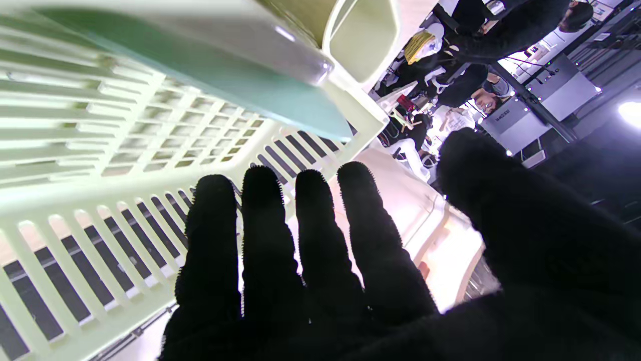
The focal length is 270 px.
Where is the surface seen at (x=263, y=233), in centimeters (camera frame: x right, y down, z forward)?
(-2.2, 2.0, 10.1)

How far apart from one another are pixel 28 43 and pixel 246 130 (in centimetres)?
27.8

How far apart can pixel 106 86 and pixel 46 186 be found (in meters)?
0.111

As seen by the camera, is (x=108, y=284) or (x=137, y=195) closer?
(x=108, y=284)

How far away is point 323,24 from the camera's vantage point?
0.181 meters

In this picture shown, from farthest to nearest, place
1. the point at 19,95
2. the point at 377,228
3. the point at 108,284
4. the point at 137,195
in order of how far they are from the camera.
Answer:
the point at 137,195
the point at 108,284
the point at 19,95
the point at 377,228

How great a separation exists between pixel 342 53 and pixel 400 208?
814mm

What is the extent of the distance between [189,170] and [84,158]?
0.153 m

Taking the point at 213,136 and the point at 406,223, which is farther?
the point at 406,223

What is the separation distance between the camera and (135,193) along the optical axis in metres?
0.338

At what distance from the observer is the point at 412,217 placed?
99.5 centimetres

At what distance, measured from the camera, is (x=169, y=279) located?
315mm

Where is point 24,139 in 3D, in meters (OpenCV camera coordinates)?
(-0.220, -0.028, 0.196)

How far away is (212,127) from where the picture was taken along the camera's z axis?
1.188 ft

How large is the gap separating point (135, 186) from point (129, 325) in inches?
6.24

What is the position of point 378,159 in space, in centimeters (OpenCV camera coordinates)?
(22.6, -8.0, 115.7)

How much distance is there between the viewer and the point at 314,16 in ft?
0.609

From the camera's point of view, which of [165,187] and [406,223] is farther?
[406,223]

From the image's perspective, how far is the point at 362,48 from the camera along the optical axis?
0.267 meters

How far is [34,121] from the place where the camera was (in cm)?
19.3

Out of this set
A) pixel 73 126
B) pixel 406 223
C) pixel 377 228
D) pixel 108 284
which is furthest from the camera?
pixel 406 223

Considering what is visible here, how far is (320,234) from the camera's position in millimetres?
106

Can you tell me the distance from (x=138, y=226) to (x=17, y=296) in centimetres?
14.7
